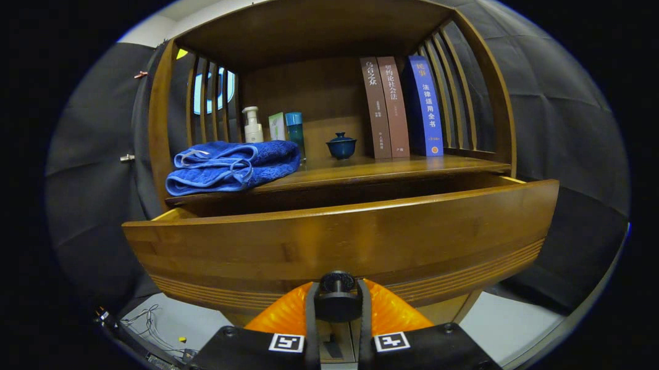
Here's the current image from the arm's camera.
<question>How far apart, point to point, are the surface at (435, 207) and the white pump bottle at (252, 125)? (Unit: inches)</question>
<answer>18 inches.</answer>
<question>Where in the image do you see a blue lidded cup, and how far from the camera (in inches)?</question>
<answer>(341, 147), 17 inches</answer>
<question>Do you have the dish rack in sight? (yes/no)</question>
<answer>No.</answer>
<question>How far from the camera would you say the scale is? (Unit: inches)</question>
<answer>I can't find the scale in this picture.</answer>
